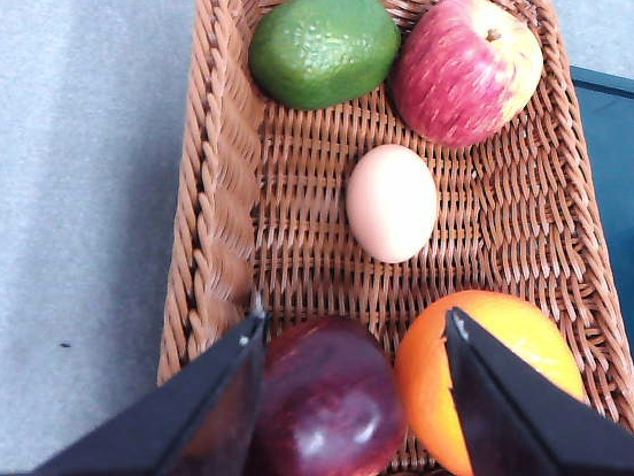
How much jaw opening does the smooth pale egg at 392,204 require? 4.4 cm
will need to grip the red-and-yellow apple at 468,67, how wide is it I'd put it at 7.0 cm.
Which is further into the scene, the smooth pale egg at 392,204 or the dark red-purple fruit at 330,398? The smooth pale egg, it's more distant.
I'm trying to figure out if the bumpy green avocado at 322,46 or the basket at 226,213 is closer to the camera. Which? It looks like the basket is nearer.
